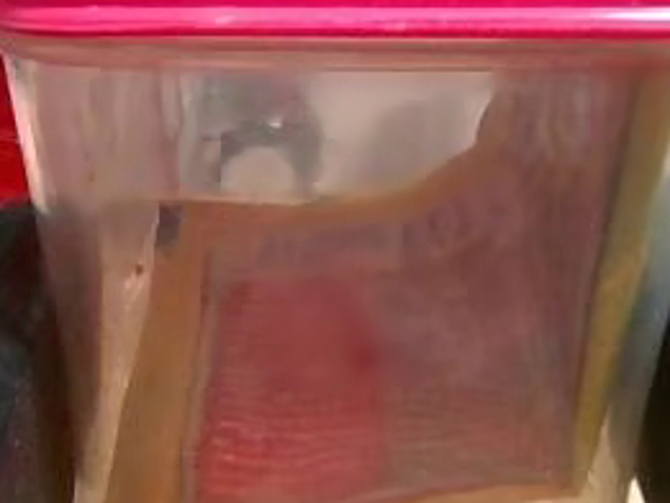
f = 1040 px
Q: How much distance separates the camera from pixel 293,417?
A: about 0.095 meters
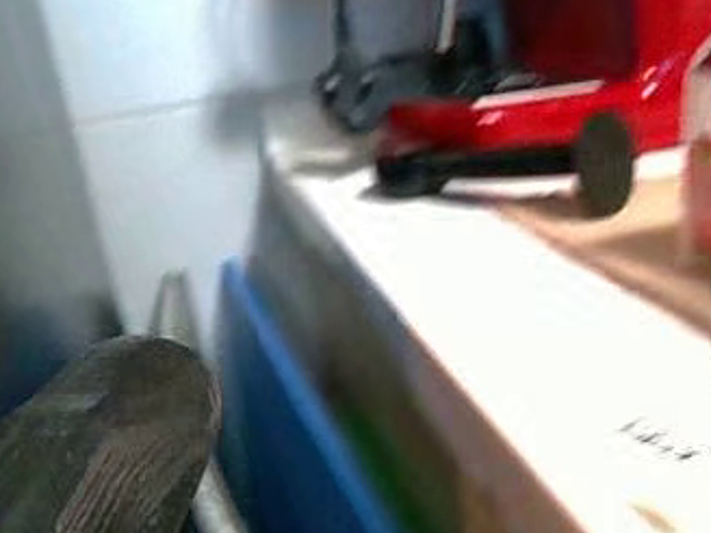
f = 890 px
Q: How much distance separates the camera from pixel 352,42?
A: about 0.533 meters
